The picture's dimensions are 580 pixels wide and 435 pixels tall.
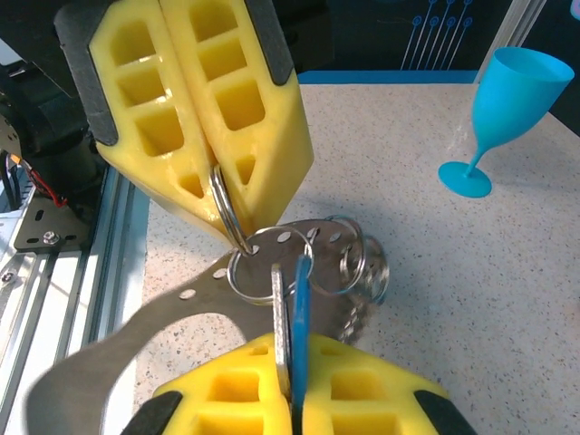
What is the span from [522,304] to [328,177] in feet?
0.868

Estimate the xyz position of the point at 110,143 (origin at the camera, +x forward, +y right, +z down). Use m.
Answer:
(0.085, -0.044, -0.019)

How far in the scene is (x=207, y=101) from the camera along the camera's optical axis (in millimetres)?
83

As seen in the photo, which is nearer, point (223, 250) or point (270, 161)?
point (270, 161)

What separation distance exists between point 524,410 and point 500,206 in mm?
262

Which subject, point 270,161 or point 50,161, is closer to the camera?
point 270,161

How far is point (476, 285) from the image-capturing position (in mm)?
379

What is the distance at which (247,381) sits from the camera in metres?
0.072

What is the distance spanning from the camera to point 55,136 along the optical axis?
324mm

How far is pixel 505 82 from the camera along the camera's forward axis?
0.368 m

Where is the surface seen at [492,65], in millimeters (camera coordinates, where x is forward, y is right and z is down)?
(379, 217, -168)

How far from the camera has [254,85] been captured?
8.4cm

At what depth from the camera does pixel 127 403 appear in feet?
0.896

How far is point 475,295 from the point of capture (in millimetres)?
371

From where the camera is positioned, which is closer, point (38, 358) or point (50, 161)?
point (38, 358)

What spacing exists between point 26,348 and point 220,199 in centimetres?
31.5
